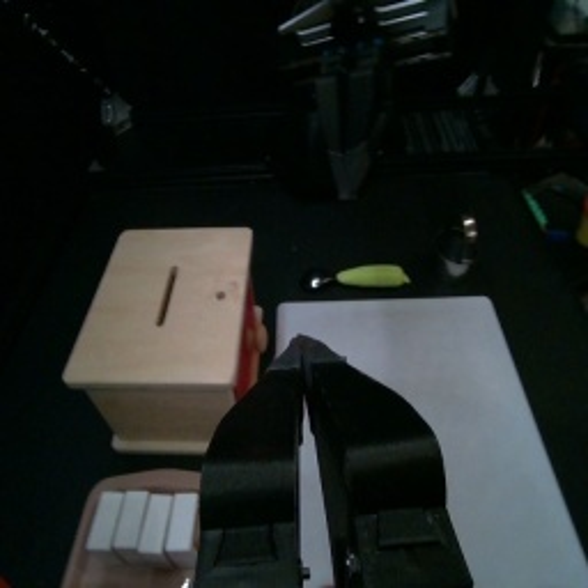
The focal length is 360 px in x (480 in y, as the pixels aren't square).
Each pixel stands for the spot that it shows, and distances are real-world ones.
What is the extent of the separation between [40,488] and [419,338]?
17.01 inches

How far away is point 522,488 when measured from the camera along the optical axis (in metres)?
0.34

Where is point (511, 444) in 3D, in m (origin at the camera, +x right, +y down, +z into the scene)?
(0.220, 0.113, 0.364)

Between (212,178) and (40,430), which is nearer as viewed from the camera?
(40,430)

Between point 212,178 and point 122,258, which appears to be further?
point 212,178

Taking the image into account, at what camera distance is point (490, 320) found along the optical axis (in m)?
0.44

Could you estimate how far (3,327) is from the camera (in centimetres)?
46.7

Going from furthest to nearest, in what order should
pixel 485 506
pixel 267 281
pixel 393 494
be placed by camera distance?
1. pixel 267 281
2. pixel 485 506
3. pixel 393 494

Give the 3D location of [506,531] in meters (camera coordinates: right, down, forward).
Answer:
(0.191, 0.160, 0.323)

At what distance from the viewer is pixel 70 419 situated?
0.41 m

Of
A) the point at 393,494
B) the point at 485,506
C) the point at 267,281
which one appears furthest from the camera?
the point at 267,281

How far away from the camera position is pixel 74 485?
0.37m

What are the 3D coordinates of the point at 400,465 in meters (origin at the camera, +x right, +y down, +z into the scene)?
(0.021, 0.025, 0.072)

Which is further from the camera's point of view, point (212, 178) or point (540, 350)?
point (212, 178)

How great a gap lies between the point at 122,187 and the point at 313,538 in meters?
0.55

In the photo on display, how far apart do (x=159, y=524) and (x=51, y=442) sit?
0.583 ft

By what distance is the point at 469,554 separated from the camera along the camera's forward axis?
12.39 inches

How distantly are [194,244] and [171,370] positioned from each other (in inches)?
4.55

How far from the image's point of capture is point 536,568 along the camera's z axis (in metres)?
0.31

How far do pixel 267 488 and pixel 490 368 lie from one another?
411mm

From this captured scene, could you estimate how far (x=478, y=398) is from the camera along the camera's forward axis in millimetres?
391

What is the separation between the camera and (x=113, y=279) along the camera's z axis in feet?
1.19

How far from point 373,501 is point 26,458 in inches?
17.73
